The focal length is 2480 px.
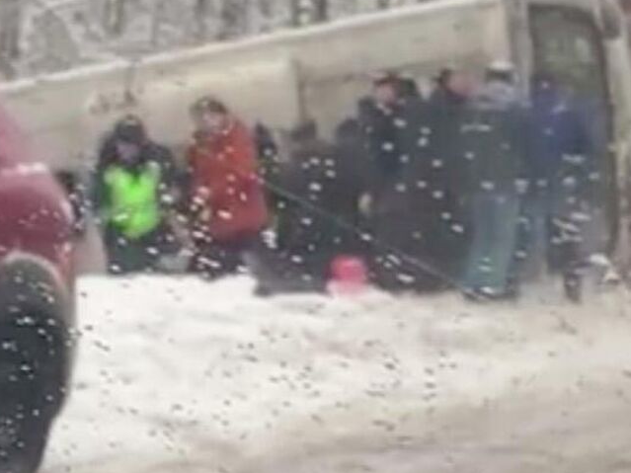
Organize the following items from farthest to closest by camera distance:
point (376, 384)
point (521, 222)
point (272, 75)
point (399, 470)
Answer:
point (272, 75) > point (521, 222) > point (376, 384) > point (399, 470)

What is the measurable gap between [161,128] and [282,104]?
112 centimetres

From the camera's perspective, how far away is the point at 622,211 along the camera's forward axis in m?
13.3

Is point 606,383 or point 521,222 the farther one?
point 521,222

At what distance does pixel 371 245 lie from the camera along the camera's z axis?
12102mm

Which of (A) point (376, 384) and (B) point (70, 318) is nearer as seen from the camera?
(B) point (70, 318)

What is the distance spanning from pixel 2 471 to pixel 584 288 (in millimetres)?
4969

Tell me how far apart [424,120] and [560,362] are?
8.91ft

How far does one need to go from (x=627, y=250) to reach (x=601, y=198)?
0.99 feet

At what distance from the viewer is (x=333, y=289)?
39.1ft

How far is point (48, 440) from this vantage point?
825 cm

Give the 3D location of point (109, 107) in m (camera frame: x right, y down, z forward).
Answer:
(-1.13, -0.71, 13.57)

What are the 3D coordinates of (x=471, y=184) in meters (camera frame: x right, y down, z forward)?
(0.78, -0.26, 12.43)

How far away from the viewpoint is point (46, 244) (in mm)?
8458

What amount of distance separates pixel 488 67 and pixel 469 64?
0.19 metres

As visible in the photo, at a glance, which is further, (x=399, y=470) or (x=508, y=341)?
(x=508, y=341)

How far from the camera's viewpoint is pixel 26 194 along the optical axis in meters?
8.40

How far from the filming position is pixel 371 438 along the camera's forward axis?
9136 millimetres

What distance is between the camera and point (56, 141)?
11.3m

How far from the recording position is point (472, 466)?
8.68 metres

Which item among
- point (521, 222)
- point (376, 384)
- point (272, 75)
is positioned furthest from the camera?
point (272, 75)

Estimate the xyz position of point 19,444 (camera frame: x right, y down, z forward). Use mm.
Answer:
(-981, 691, 8170)

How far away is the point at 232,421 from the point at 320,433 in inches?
13.1
